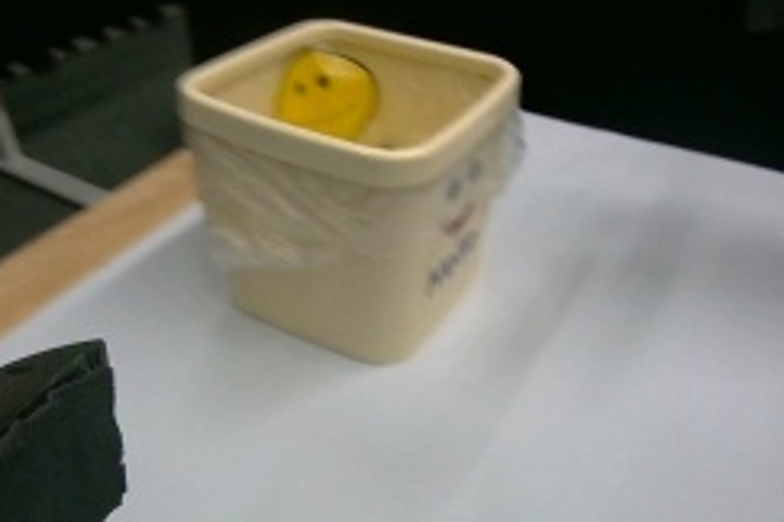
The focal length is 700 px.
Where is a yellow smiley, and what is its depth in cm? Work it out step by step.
Location: (327, 101)
Opposite edges: (285, 81), (375, 106)
Apparent span = √((375 - 285)² + (106 - 81)²) = 93 px
Physical span ≈ 6.4 cm
Distance = focal length × physical span / apparent span = 700 × 6.4 / 93 = 48.2 cm
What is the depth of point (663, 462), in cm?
39.0
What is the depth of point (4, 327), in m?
0.489
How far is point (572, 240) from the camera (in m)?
0.551
